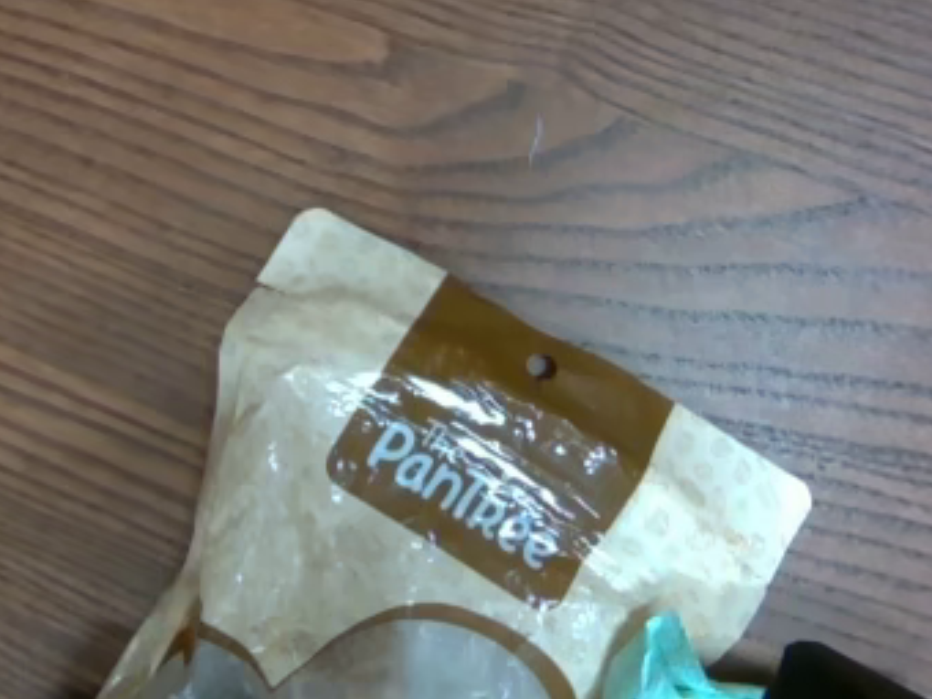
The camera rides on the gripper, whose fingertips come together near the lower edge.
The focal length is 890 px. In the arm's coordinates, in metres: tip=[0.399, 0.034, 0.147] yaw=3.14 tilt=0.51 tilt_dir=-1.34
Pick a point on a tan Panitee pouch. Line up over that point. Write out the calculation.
Tan Panitee pouch: pixel (475, 503)
Where the gripper would land: (397, 524)
Offset right in the picture: about 0.019 m
Offset up in the picture: about 0.005 m
Picture right, in the arm's axes = (cos(yaw), sin(yaw)) = (cos(3.14), sin(3.14)) = (-1.000, 0.002)
Picture up, in the arm's axes = (-sin(yaw), cos(yaw)) = (-0.002, -1.000)
Move = offset right * picture right + offset up * picture up = 0.019 * (-1.000, 0.002) + 0.005 * (-0.002, -1.000) = (-0.019, -0.005) m
Target = tip + move = (0.399, 0.034) + (-0.019, -0.005) = (0.380, 0.029) m
Distance to move = sqrt((-0.019)^2 + (-0.005)^2) = 0.01965 m
Lined up to begin with (within 0.02 m)? 0.01965 < 0.02, so yes
